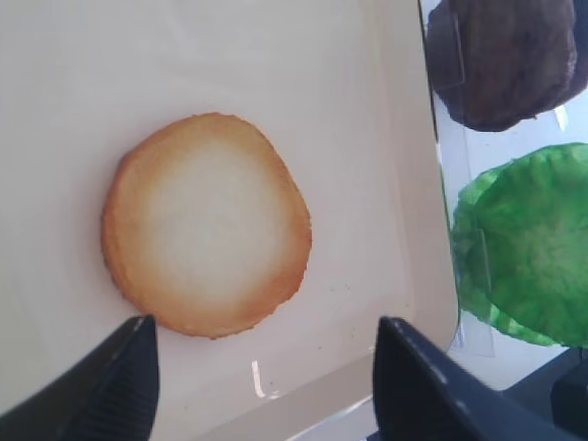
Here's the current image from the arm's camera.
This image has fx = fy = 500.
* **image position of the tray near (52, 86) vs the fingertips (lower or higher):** higher
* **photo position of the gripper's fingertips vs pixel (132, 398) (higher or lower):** higher
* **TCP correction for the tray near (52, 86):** 7.9 cm to the left, 4.9 cm up
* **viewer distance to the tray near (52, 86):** 18.7 cm
